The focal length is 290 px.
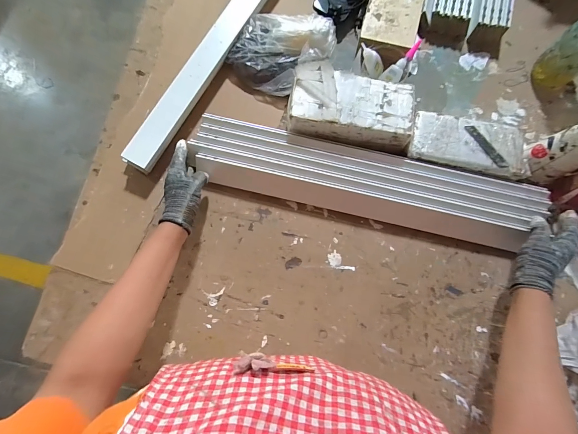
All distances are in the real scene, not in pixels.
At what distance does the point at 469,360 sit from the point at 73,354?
60.0 centimetres

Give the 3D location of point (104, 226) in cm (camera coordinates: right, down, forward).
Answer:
(-34.5, 1.8, 54.5)

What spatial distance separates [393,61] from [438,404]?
25.56 inches

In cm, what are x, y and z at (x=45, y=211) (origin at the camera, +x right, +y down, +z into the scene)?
(-132.2, -3.1, 158.1)

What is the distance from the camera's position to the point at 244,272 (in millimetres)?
544

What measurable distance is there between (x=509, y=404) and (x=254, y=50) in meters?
0.711

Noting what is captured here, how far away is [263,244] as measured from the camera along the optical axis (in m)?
0.558

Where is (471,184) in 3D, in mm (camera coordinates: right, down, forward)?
(364, -65, 582)

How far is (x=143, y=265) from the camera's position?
40.4cm

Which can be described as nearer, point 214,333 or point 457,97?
point 214,333

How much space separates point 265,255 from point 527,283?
0.417 meters

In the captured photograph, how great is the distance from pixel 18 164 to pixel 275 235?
5.739 feet

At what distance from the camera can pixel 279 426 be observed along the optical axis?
0.199 metres

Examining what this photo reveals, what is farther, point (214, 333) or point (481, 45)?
point (481, 45)

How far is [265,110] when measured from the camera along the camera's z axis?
2.227ft

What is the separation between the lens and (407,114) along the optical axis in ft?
1.701

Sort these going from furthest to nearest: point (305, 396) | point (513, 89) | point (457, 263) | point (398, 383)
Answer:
point (513, 89) → point (457, 263) → point (398, 383) → point (305, 396)

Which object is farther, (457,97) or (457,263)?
(457,97)

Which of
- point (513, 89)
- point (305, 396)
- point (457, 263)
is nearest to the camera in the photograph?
point (305, 396)

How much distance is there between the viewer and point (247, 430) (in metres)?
0.188

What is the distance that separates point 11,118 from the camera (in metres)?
1.590

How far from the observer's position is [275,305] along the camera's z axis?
20.75 inches

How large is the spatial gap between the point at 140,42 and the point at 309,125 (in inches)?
17.02
